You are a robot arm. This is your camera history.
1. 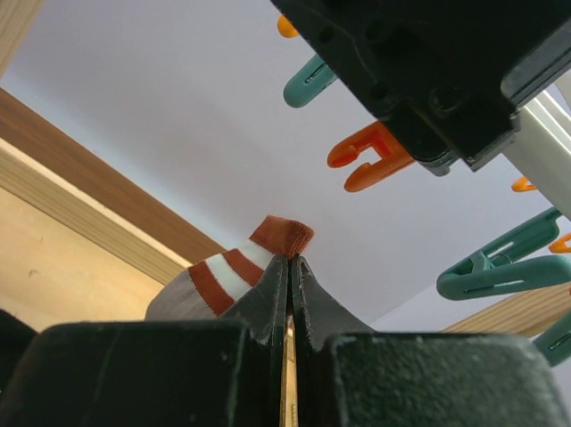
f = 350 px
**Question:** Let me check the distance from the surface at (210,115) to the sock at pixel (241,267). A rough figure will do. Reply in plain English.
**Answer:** approx 49cm

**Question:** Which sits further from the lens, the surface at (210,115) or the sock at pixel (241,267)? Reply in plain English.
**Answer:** It's the surface at (210,115).

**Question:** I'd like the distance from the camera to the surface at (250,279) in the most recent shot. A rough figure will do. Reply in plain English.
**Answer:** 16cm, roughly.

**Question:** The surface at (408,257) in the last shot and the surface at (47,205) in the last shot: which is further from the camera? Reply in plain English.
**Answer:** The surface at (408,257) in the last shot is deeper.

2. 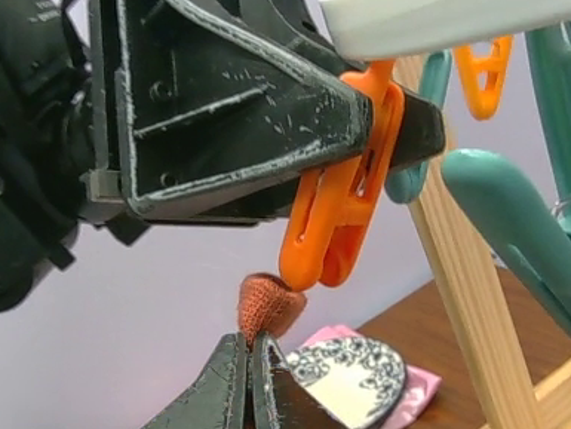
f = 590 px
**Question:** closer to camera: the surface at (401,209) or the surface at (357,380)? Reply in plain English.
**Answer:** Should be the surface at (357,380).

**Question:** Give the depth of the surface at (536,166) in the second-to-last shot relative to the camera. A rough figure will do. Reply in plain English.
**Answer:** About 13cm from the camera.

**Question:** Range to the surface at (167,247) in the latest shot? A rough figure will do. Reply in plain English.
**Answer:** About 76cm from the camera.

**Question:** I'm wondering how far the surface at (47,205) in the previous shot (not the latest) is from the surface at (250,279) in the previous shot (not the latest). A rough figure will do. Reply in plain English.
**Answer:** Around 38cm, point to point.

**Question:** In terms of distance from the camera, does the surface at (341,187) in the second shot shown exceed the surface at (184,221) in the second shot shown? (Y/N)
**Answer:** N

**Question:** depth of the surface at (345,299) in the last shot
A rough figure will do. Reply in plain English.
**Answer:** It's roughly 90cm from the lens.

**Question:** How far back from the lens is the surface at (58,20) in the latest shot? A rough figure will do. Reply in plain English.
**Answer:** 25cm, roughly.

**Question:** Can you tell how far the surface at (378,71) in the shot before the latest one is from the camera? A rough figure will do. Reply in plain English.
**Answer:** 7cm.

